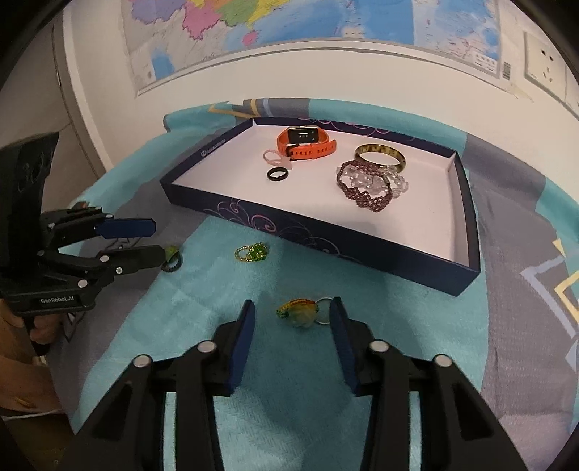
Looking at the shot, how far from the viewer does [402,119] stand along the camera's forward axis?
0.832 feet

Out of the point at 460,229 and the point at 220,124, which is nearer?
the point at 460,229

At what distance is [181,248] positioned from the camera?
0.18m

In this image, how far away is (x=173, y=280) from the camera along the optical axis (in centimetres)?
15.8

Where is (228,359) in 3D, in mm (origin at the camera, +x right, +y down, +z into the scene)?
(-23, 40, 73)

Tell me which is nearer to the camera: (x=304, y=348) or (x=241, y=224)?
(x=304, y=348)

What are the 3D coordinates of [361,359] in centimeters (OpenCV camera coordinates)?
(2.6, 4.0, 7.2)

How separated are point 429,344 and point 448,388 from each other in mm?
68

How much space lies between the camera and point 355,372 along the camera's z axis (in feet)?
0.22

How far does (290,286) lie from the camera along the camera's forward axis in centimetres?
14.6

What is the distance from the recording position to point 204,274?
160mm

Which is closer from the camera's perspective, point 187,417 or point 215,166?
point 187,417

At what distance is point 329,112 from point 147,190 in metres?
0.30

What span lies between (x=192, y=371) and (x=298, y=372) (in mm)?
66

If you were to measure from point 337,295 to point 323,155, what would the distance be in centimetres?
17.5

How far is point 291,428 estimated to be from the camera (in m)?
0.09

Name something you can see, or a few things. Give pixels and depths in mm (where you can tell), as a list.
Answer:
- yellow-orange ring (298, 313)
- dark blue box (362, 250): 137 mm
- gold-green ring (252, 251)

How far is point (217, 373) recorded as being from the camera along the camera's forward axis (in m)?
0.07
